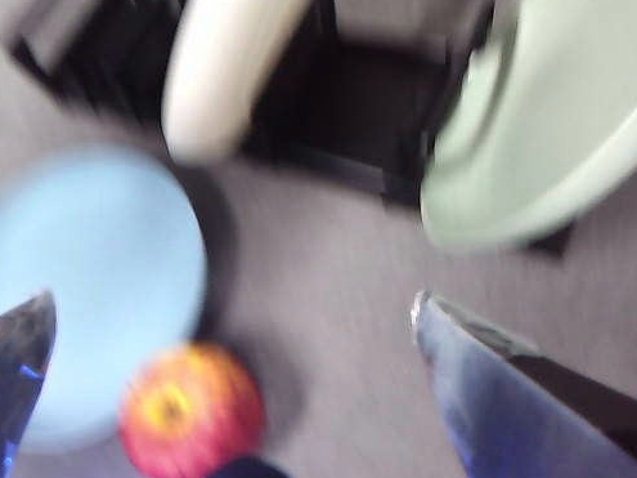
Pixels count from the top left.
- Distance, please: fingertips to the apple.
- approx. 16.3 centimeters
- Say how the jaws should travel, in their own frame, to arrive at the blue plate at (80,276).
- left by 11.0 centimeters, then down by 12.8 centimeters, then forward by 24.6 centimeters
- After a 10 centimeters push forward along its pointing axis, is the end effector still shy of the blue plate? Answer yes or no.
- yes
